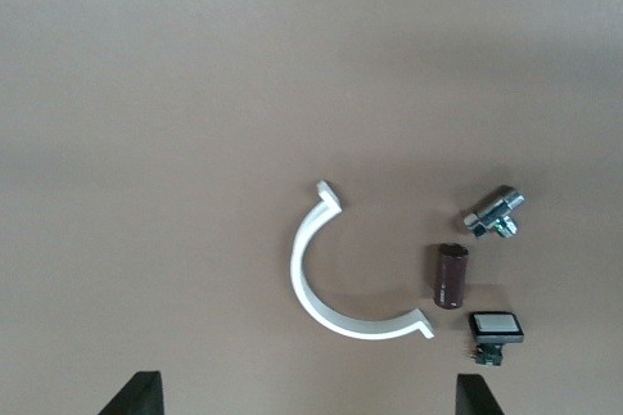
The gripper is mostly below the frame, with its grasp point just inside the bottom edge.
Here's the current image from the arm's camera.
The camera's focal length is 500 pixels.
Prompt: Which way to the dark brown cylinder from the tool tip, left or right? Answer in a sentence.
Response: To line up with the dark brown cylinder, the gripper must shift right.

Prompt: Guess how far the dark brown cylinder is from the lens. Answer in a sentence.
Response: From where the picture was taken, the dark brown cylinder is about 48.1cm away.

Prompt: Camera view: the white curved clamp left or right of the gripper? Answer in a sentence.
Response: In the photo, the white curved clamp is found to the right of the gripper.

Prompt: How far does the white curved clamp lie from the point of view of this shot? Answer in a sentence.
Response: From the viewpoint of this photo, the white curved clamp is 52.0cm away.

